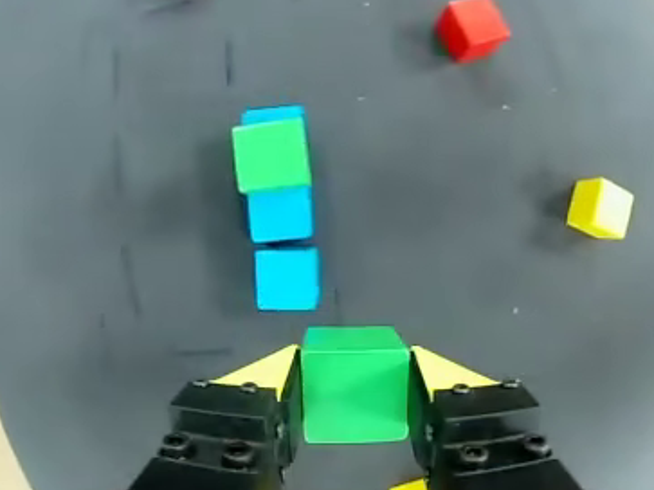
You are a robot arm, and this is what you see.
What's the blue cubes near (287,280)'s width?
3.3 cm
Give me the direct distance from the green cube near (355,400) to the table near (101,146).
22.5 cm
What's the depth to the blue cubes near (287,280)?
18.5 cm
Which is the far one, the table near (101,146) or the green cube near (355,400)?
The table
